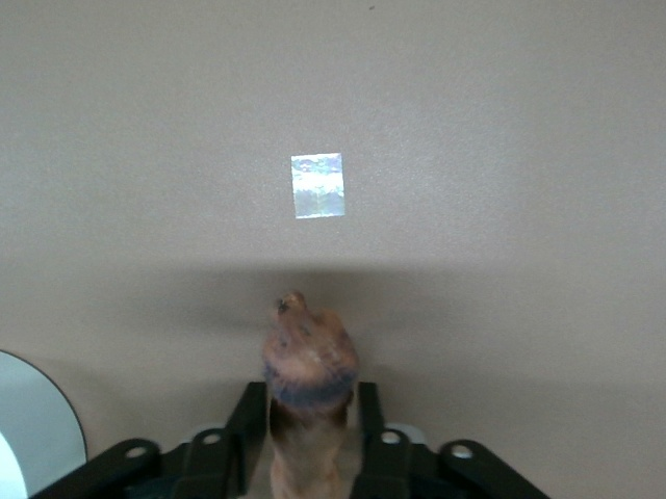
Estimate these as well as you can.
Query: Compared to 0.01 metres, is the small shiny square marker located at (317, 186) wider? Return a boolean.
Result: true
Query: Compute the norm of the vector from the statue located at (311, 359) to the small shiny square marker located at (317, 186). Use m.
Result: 0.089 metres
Query: What's the camera's distance to the statue located at (311, 359), in m?
Result: 0.127 metres
